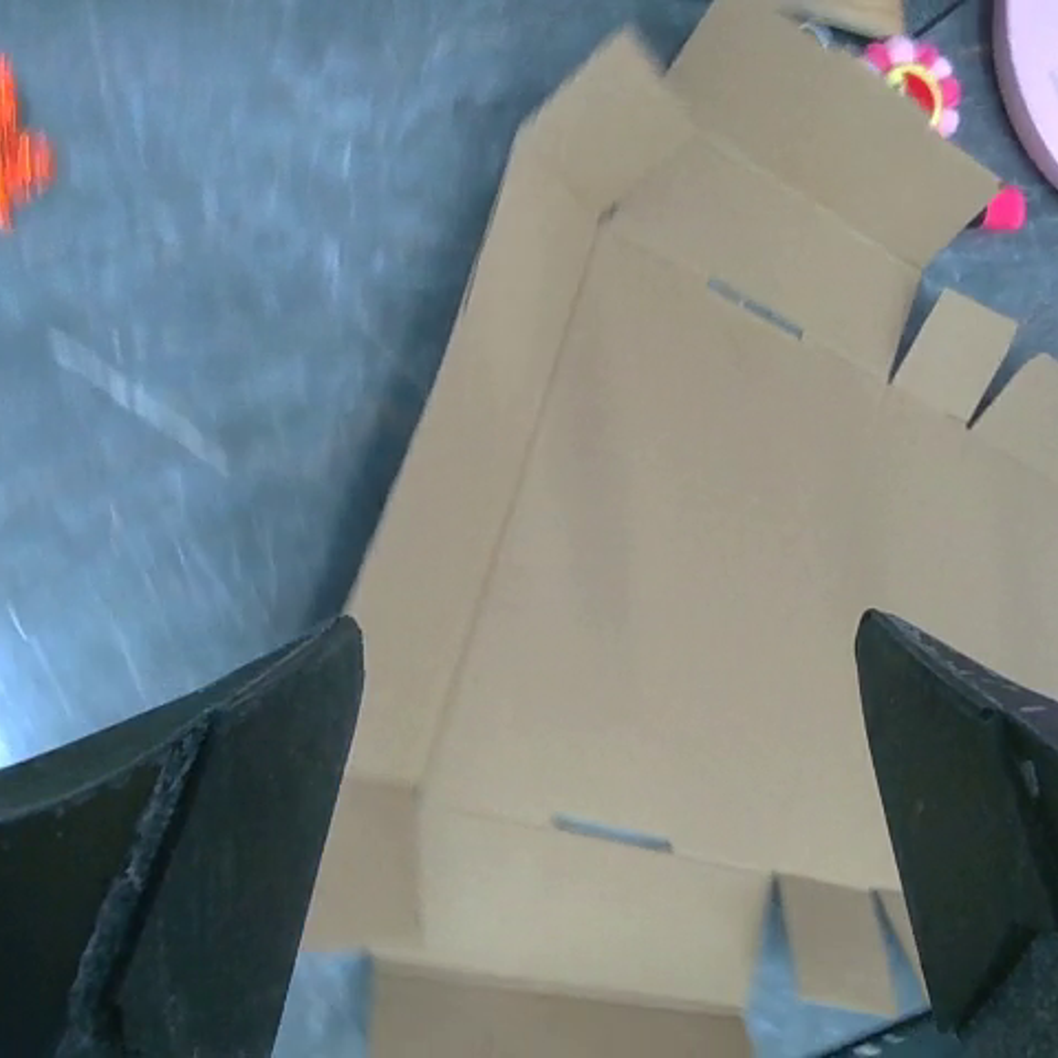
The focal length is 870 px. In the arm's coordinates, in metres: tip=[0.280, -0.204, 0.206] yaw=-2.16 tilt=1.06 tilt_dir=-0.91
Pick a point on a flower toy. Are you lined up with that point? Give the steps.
Flower toy: at (915, 67)
Spot straight below the gripper: (348, 627)
Offset right in the picture ≈ 0.281 m
Offset up in the picture ≈ 0.296 m
Picture right, in the arm's axes = (cos(yaw), sin(yaw)) = (cos(-2.16), sin(-2.16)) = (-0.556, -0.831)
Picture up, in the arm's axes = (-sin(yaw), cos(yaw)) = (0.831, -0.556)
Move = offset right × picture right + offset up × picture up = 0.281 × (-0.556, -0.831) + 0.296 × (0.831, -0.556) = (0.090, -0.398) m
New position = tip + move = (0.280, -0.204) + (0.090, -0.398) = (0.370, -0.602) m
Distance to move = √(0.090² + (-0.398)²) = 0.408 m
Lined up (within 0.02 m)? 0.408 ≥ 0.02, so no
